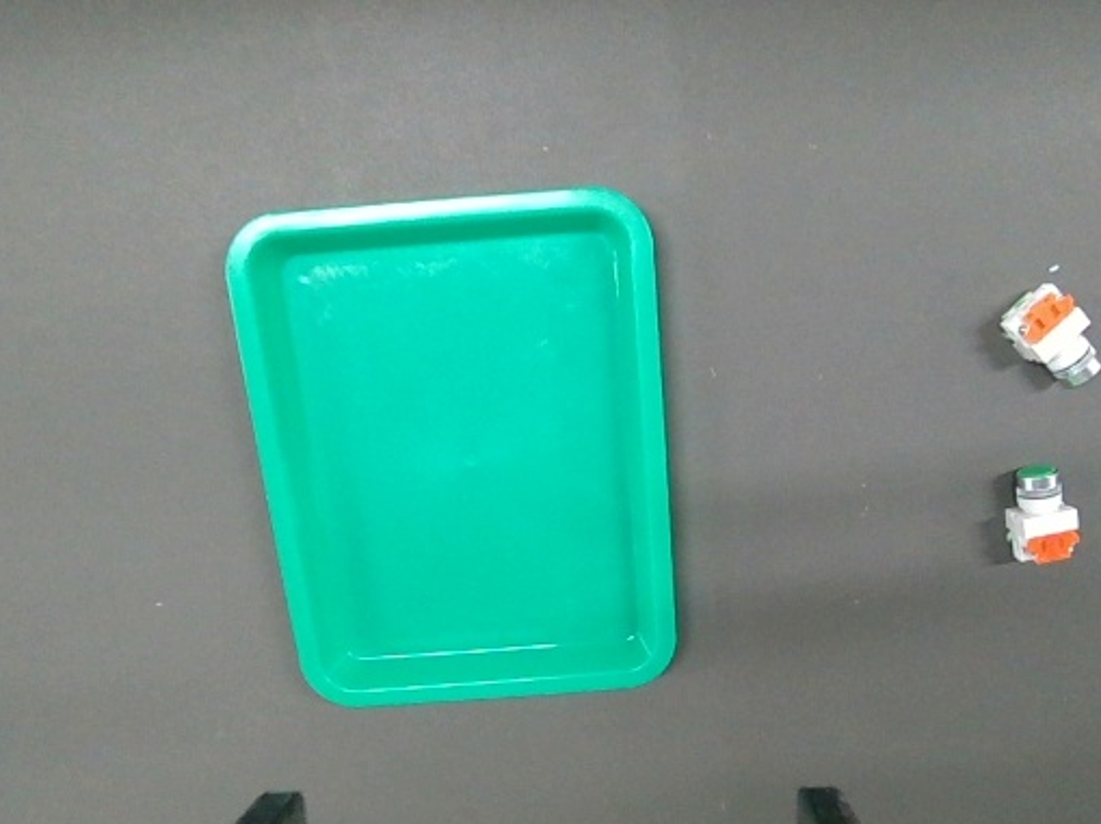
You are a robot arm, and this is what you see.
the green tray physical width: 26.6 cm
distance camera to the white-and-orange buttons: 52.8 cm
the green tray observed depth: 57.2 cm
